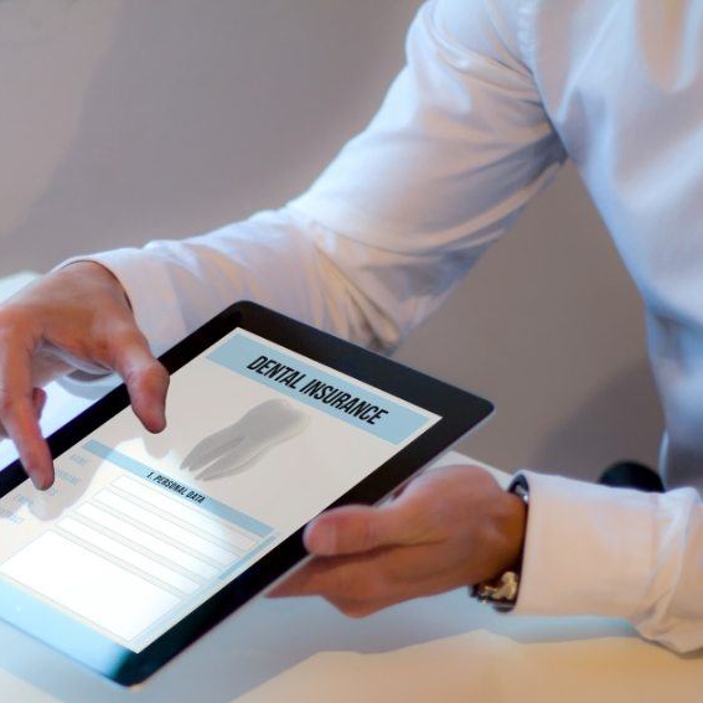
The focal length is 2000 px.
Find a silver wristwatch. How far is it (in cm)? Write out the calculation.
Position in the image: (508, 578)
Opposite edges: (496, 609), (523, 475)
Apparent size = sqrt((523 - 496)^2 + (609 - 475)^2) = 137 px
True size ≈ 7.3 cm
Depth = focal length * true size / apparent size = 2000 * 7.3 / 137 = 106.6 cm
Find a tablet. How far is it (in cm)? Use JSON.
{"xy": [190, 491], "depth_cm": 104.6}
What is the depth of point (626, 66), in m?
1.222
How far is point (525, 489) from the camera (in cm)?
109.9
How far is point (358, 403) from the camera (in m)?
1.072
